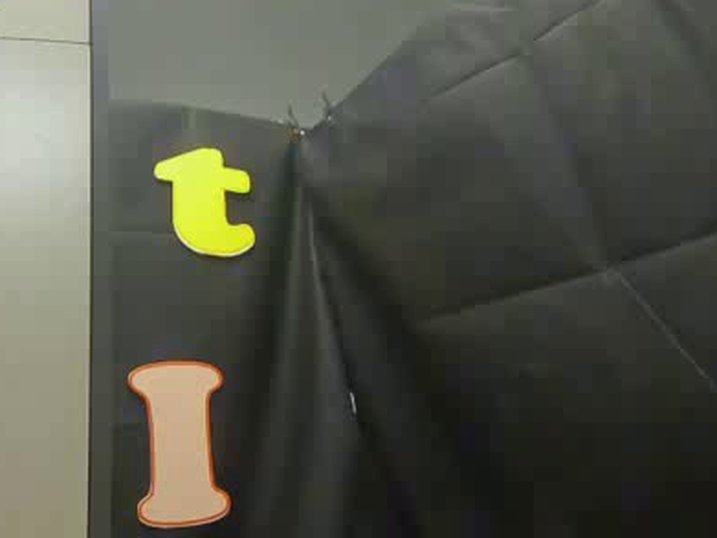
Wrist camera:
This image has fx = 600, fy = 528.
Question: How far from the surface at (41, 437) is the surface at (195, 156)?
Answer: Around 0.71 m

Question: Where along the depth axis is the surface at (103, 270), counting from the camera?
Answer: Around 0.38 m

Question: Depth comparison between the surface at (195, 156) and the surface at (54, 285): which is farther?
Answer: The surface at (195, 156)

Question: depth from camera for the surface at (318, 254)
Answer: Around 0.97 m

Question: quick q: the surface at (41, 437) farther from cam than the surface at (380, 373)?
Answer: Nope

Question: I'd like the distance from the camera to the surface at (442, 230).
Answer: Around 0.80 m

